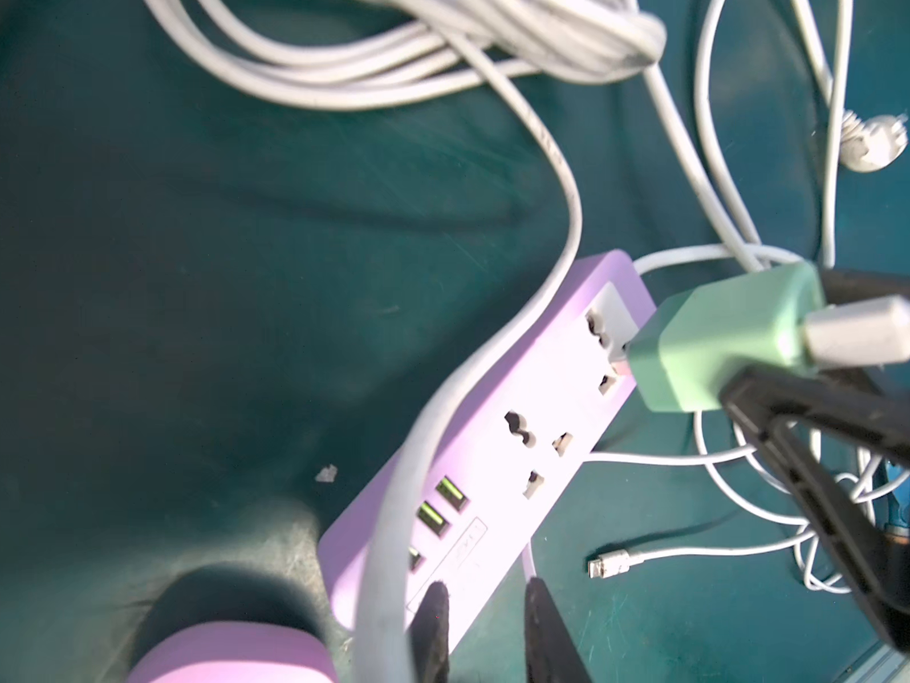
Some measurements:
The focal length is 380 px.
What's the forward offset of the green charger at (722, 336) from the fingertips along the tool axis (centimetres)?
Roughly 3.5 centimetres.
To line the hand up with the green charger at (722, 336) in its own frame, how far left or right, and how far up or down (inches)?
Move 2.5 inches right and 1.9 inches up.
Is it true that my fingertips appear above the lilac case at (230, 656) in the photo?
Yes.
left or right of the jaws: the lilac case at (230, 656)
Easy: left.
